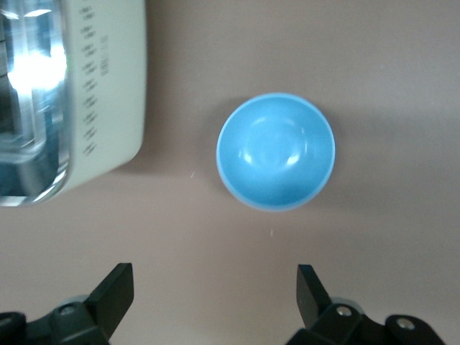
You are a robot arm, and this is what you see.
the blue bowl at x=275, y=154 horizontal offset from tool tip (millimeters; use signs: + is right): +65
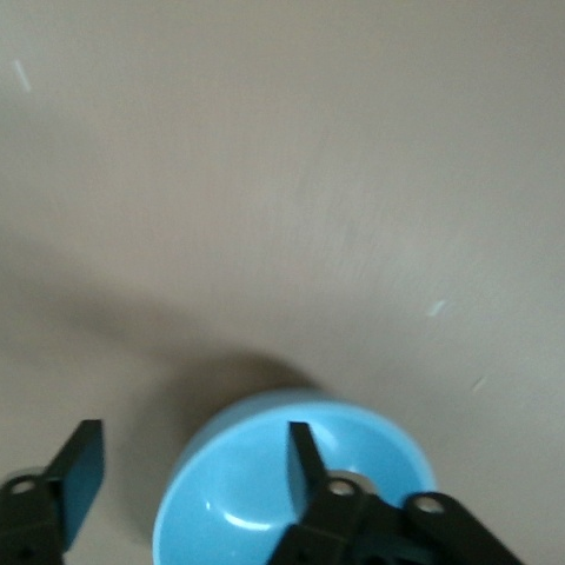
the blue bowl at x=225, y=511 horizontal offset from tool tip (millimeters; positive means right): +12
